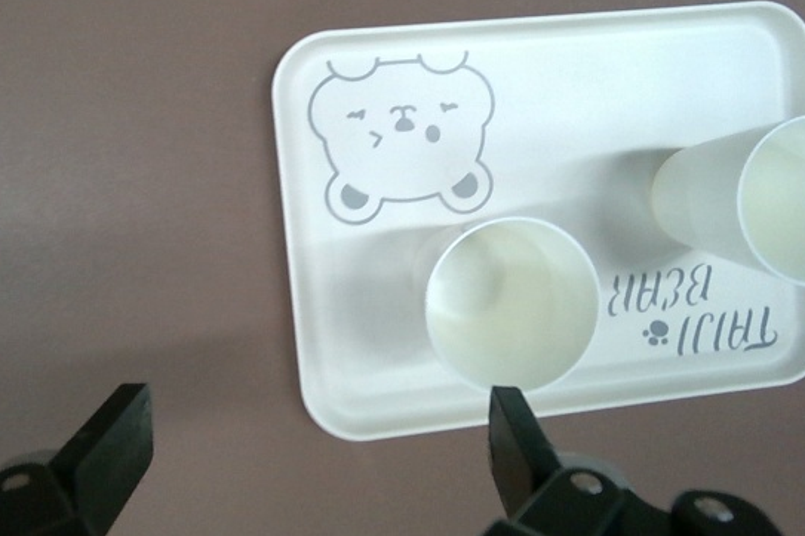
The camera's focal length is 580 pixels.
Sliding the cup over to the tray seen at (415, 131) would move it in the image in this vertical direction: up.
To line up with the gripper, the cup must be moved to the left in this image.
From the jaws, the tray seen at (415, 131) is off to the right as seen in the photo.
